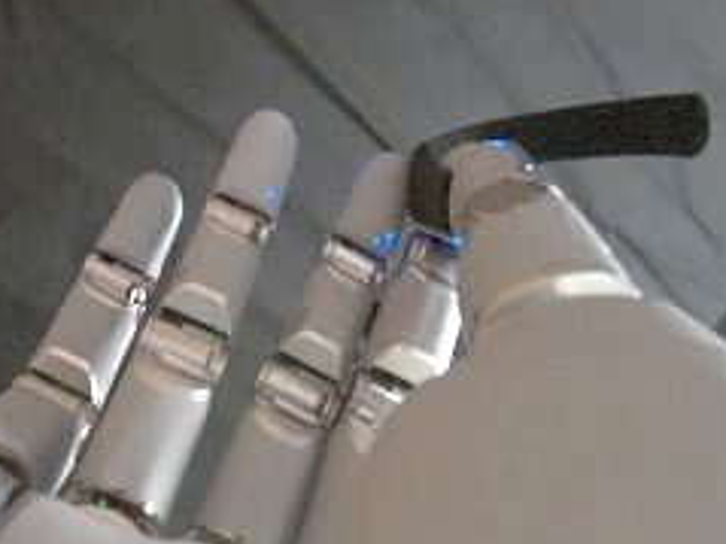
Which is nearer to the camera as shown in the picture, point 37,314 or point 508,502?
point 508,502

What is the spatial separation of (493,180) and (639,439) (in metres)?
0.068

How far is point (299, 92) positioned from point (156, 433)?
498mm

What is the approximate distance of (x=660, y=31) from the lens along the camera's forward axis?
2.286 feet

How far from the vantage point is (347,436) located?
0.118m

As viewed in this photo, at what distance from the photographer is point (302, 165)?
23.19 inches

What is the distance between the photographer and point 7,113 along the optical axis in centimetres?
49.1

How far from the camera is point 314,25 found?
574 mm

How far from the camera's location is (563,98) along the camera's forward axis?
2.212 feet

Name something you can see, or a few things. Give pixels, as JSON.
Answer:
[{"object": "strap", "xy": [560, 132]}]

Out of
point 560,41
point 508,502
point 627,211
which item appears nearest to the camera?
point 508,502

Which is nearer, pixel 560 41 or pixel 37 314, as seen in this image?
pixel 37 314

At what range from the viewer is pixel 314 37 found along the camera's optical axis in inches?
22.66

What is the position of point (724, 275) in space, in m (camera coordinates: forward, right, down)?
(0.789, 0.375, 0.012)

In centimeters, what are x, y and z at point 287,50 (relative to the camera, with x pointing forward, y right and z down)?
(56.9, -6.5, -15.9)

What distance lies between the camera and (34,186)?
0.505 meters

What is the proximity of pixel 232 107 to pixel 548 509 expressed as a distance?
53.5 cm

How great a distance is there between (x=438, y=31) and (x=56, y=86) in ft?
1.029
